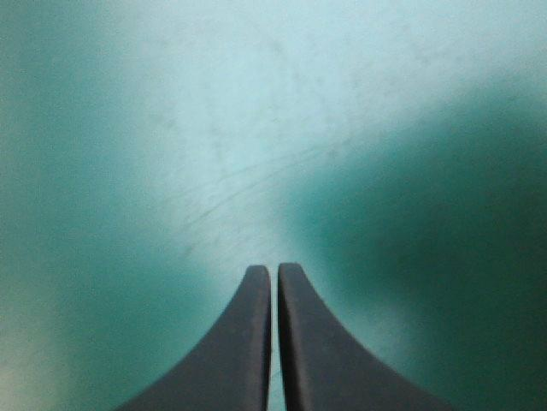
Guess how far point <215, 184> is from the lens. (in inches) Around 10.7 in
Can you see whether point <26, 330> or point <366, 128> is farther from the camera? Point <366, 128>
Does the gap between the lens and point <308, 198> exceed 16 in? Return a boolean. False
